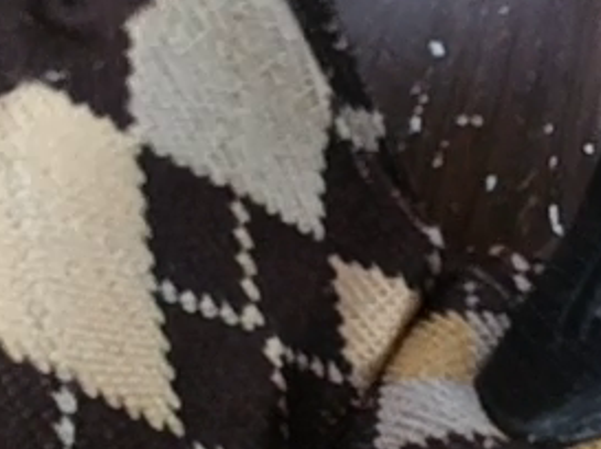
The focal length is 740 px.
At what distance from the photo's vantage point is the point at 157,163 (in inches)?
3.94

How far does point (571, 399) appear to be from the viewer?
0.277ft

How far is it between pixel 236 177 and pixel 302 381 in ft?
0.10

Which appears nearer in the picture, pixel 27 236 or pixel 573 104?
pixel 27 236

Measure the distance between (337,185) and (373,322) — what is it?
0.072 ft

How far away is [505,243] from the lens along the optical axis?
0.14m

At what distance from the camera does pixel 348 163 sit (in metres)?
0.12

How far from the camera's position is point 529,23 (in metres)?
0.16

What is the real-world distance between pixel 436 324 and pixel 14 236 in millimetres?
60

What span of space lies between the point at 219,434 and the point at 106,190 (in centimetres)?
3.5

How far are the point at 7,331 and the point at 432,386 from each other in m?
0.06

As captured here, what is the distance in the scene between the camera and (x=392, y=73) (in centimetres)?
13.4

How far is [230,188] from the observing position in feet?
0.35

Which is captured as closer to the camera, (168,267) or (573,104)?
(168,267)

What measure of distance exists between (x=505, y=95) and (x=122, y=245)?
3.65 inches

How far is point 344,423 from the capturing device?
0.345 feet

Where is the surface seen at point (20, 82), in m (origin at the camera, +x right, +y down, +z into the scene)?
(-0.037, -0.018, 0.091)

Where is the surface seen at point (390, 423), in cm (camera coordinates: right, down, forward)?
(1.1, 2.6, 9.2)

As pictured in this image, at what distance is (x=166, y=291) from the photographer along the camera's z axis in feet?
0.32

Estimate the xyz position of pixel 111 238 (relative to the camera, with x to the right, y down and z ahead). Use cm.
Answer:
(-2.5, 0.2, 9.4)
